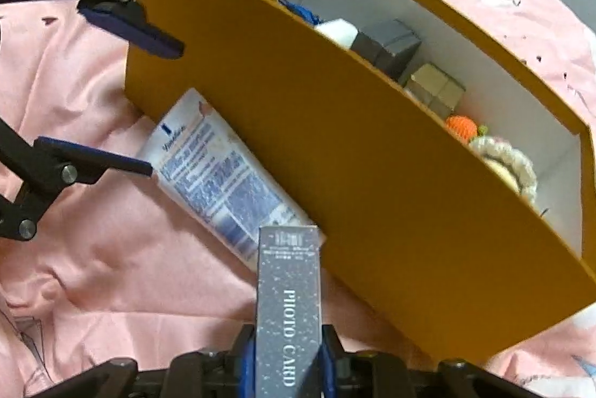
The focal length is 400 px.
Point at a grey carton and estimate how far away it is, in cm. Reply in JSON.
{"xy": [289, 329], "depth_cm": 12.9}
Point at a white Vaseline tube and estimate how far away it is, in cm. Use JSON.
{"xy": [215, 177], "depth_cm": 20.4}
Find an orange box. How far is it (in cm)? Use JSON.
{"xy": [349, 177], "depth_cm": 18.7}
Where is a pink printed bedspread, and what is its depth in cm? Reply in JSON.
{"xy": [483, 5], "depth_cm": 57.7}
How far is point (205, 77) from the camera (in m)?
0.204
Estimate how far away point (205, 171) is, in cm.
20.4
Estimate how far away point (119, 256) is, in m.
0.231
